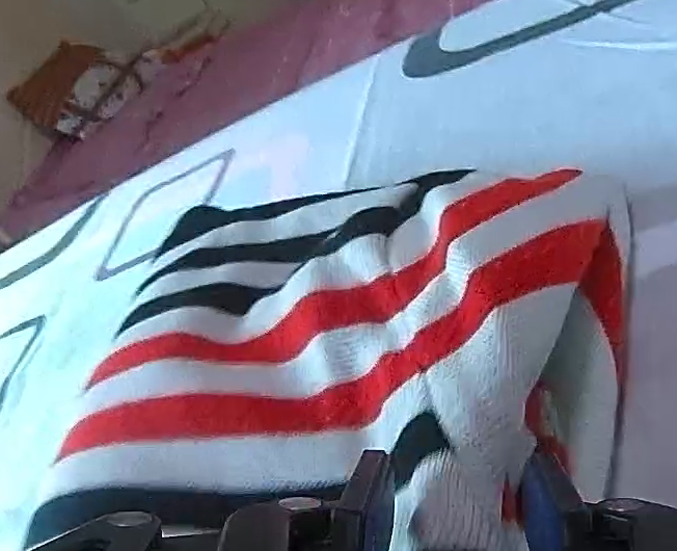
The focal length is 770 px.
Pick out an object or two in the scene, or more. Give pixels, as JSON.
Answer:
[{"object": "sweater", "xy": [357, 325]}]

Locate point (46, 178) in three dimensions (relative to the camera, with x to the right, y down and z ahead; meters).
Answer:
(-0.777, -0.252, 1.940)

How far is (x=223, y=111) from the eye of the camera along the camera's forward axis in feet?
5.68

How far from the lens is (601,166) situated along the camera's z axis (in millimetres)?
338

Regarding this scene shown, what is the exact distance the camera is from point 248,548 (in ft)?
0.28

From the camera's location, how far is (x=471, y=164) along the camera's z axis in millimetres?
399

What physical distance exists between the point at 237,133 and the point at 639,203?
0.40 metres

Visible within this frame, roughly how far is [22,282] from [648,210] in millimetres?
576

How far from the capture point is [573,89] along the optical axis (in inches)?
15.77

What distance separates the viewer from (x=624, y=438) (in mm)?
231

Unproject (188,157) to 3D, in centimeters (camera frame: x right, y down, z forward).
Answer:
(-13.1, -10.1, 66.0)

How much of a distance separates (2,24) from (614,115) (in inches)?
86.20

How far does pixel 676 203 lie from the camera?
0.29 m

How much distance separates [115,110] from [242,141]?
1621 mm

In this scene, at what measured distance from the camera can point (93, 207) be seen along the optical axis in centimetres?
71.4
